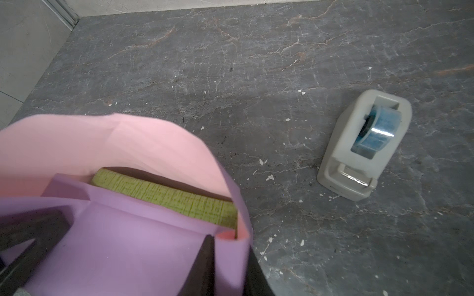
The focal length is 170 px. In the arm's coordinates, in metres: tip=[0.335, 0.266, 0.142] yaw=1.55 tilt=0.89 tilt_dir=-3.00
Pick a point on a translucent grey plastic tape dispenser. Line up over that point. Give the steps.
Translucent grey plastic tape dispenser: at (372, 123)
Spot straight below the gripper: (245, 232)
Offset right in the image ≈ 0.144 m
Offset up in the image ≈ 0.099 m
Image right, in the arm's axes = (cos(yaw), sin(yaw)) = (cos(1.55), sin(1.55)) = (0.021, 1.000)
Image up, in the arm's axes = (-sin(yaw), cos(yaw)) = (-1.000, 0.021)
Move = offset right × image right + offset up × image up = 0.144 × (0.021, 1.000) + 0.099 × (-1.000, 0.021) = (-0.096, 0.146) m
New position = tip + move = (0.335, 0.266) + (-0.096, 0.146) = (0.239, 0.412) m
Distance to move = √((-0.096)² + 0.146²) = 0.175 m
Lined up already (within 0.02 m)? 0.175 ≥ 0.02, so no
